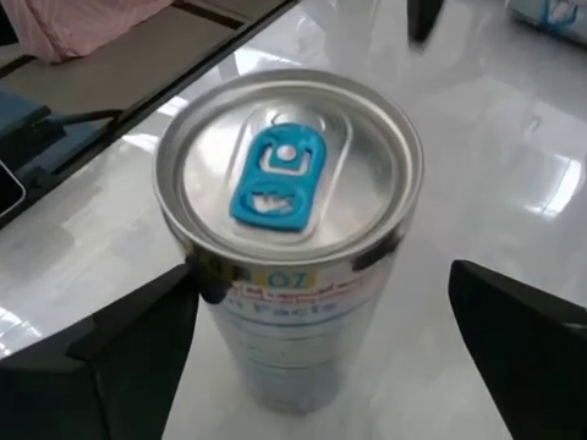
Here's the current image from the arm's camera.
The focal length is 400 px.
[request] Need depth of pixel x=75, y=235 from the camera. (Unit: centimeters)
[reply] That's 23.5 cm.
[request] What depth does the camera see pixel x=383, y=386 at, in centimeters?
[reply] Around 18.2 cm.
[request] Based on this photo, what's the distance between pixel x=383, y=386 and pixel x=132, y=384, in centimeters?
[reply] 14.1 cm
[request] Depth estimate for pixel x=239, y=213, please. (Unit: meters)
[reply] 0.080 m.
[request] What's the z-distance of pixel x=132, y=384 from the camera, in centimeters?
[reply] Roughly 6.9 cm from the viewpoint.
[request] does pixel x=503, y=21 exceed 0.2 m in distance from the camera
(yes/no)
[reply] yes
